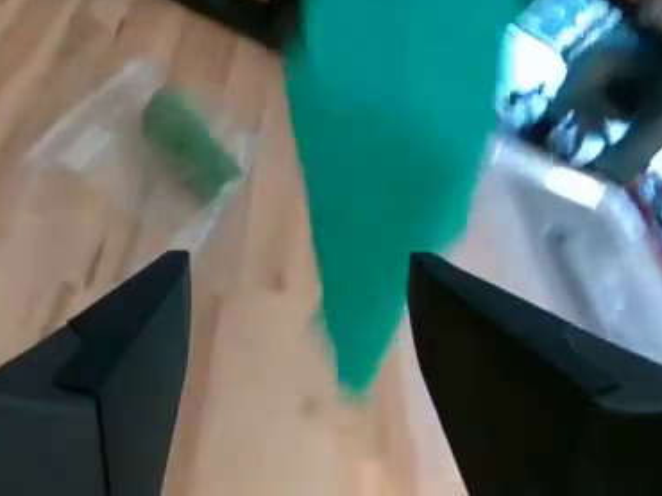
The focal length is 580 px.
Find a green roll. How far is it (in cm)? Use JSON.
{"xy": [192, 142], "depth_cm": 50.3}
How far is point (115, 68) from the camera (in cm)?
55.6
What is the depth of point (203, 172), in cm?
50.5
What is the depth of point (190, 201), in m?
0.50
